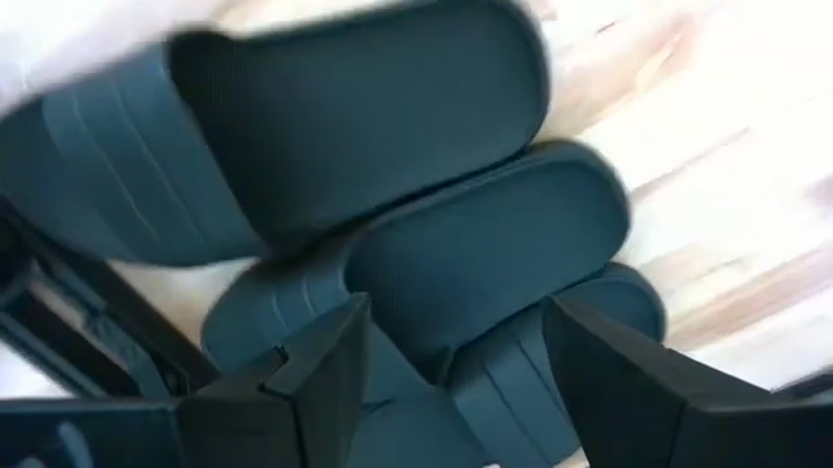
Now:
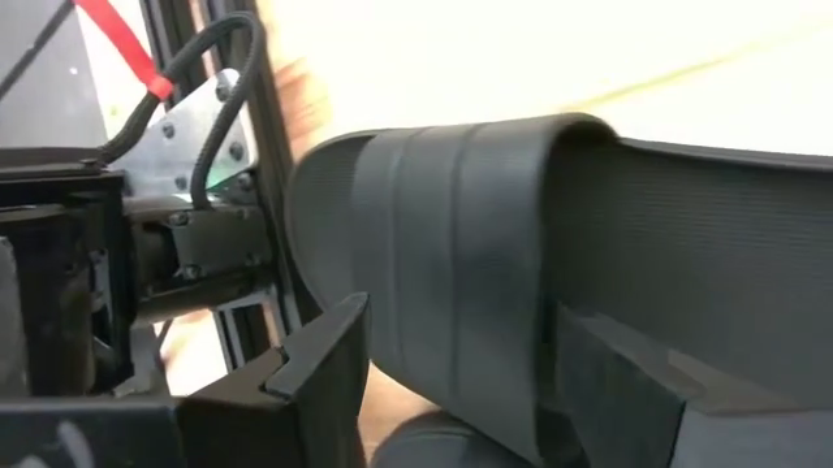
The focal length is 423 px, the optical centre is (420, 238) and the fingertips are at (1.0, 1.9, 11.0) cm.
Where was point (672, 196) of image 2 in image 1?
[284, 64]
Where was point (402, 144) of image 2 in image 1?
[75, 92]
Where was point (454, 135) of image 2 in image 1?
[108, 73]
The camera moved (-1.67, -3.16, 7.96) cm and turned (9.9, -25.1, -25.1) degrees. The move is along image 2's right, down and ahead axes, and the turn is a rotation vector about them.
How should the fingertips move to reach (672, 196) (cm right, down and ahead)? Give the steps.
Match in image 1: (284, 64)
Lens distortion: small
Corrected for the turn = (284, 64) rotated by (-9.9, 25.1, 25.1) degrees = (537, 145)
Parallax in x = 537 - 672 = -135 px
Pixels from centre = 537 - 420 = 117 px
Depth = (focal length × move right - pixels from centre × move ahead) / parallax = (423 × (-1.67) - 117 × 7.96) / (-135) = (-706.41 - 931.32) / (-135) = -1637.73 / (-135) = 12.1 cm
Right of the camera = (x - centre x) × depth / focal length = (672 - 420) × 12.1 / 423 = 7.2 cm
Down from the camera = (y - centre y) × depth / focal length = (196 - 238) × 12.1 / 423 = -1.2 cm
Offset = (right, down, depth) - fingertips = (7.2, -1.2, 12.1) - (1.0, 1.9, 11.0) = (6.2, -3.1, 1.1) cm
Between the fingers? no
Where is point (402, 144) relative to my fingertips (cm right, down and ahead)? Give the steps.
Match in image 1: (75, 92)
Lens distortion: small, but there's too little parallax to triangulate reliably
Depth by eye ≈ 13.4 cm
Right of the camera = (x - centre x) × depth / focal length = (402 - 420) × 13.4 / 423 = -0.6 cm
Down from the camera = (y - centre y) × depth / focal length = (144 - 238) × 13.4 / 423 = -3.0 cm
Offset = (right, down, depth) - fingertips = (-0.6, -3.0, 13.4) - (1.0, 1.9, 11.0) = (-1.6, -4.9, 2.4) cm
Between the fingers? no
